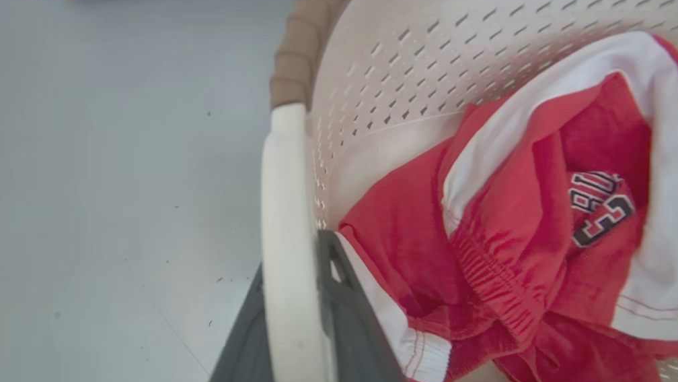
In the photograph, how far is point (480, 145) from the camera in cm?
17.2

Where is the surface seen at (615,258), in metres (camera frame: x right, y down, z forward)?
(0.134, 0.033, 0.164)

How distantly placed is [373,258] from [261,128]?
0.420 ft

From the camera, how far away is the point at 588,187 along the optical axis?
0.590 feet

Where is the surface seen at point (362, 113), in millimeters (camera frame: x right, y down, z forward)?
(12, -42, 183)

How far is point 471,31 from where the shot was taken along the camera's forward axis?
162 millimetres

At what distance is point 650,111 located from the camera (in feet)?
0.548

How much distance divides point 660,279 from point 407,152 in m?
0.137

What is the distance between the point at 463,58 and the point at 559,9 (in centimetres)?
4.4

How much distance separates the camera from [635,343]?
157mm

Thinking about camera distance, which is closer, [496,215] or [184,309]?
[496,215]

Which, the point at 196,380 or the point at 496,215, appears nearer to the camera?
the point at 496,215

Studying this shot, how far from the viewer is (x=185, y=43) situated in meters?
0.240

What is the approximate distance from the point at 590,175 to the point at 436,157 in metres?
0.079

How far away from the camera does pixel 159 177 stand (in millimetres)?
230

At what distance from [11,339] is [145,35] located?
9.63 inches

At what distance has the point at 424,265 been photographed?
0.181 metres

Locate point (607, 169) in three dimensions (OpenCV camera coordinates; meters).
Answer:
(0.140, -0.011, 0.180)

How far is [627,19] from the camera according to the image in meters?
0.168

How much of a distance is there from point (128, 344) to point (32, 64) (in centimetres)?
22.3
